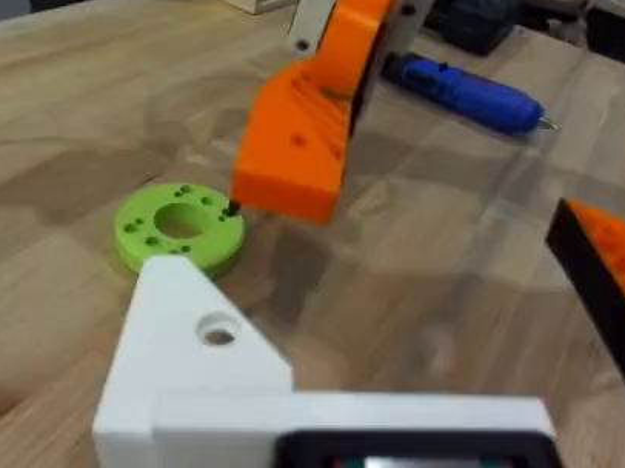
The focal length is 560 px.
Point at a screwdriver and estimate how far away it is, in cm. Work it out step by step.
Location: (481, 99)
Endpoints: (464, 116), (479, 78)
Size in the image = √((479 - 464)² + (116 - 78)²) = 41 px
True size ≈ 4.4 cm
Distance = focal length · true size / size in the image = 560 · 4.4 / 41 = 60.1 cm
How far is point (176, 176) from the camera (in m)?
0.458
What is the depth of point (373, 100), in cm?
62.3
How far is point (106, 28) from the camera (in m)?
0.657
